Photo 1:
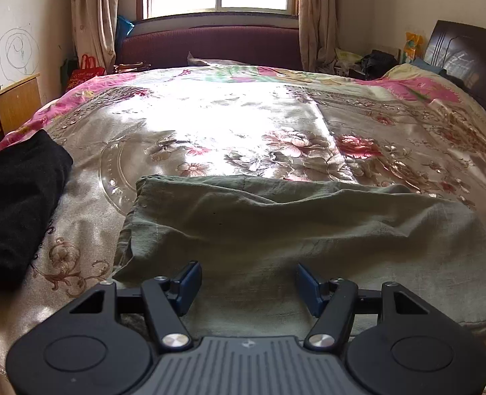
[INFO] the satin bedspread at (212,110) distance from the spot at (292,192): 36 centimeters
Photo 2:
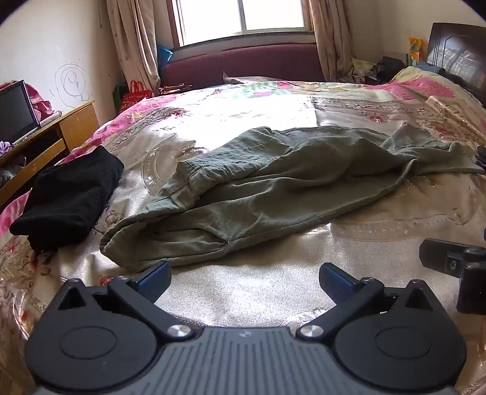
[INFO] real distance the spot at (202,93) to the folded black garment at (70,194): 98 centimeters
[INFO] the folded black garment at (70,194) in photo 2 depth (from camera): 32 centimeters
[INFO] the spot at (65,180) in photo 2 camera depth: 34 centimeters
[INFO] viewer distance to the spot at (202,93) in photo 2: 109 centimeters
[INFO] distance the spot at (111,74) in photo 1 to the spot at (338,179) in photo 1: 213 centimeters
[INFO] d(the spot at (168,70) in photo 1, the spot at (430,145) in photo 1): 111 centimeters
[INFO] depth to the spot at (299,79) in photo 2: 187 centimeters
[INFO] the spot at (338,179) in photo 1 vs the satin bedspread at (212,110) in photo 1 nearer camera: the spot at (338,179) in photo 1
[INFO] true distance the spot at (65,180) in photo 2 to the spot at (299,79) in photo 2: 214 centimeters
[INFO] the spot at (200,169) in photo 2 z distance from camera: 29 centimeters
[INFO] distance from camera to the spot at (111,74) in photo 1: 170 centimeters
